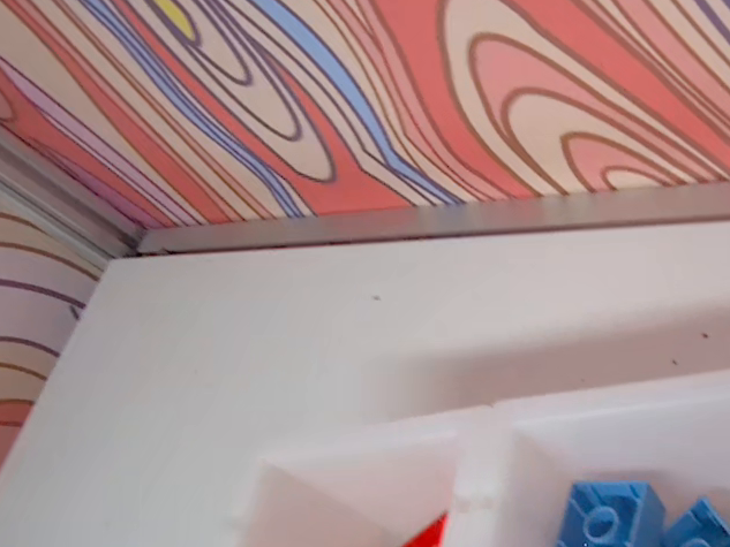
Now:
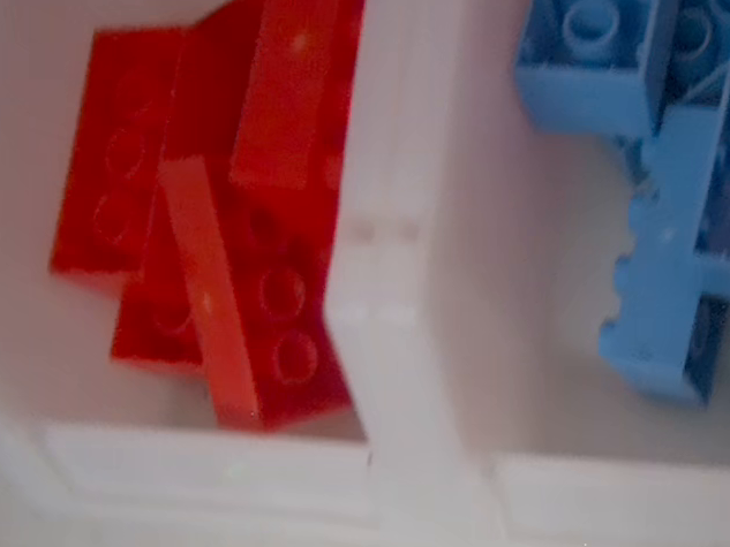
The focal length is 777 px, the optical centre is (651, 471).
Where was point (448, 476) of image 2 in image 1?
out of view
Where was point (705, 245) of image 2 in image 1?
out of view
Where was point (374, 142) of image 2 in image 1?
out of view
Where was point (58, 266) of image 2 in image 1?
out of view
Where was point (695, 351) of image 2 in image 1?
out of view
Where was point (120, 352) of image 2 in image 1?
out of view
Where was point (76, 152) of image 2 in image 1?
out of view
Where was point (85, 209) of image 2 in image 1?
out of view
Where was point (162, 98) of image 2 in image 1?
out of view
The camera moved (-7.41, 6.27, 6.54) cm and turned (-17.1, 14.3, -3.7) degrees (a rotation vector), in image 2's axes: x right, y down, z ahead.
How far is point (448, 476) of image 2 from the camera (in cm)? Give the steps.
In image 1: out of view, so can't triangulate
Depth by eye ≈ 17.4 cm
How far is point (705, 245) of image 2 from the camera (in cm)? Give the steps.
In image 1: out of view, so can't triangulate
Depth by eye ≈ 16.9 cm
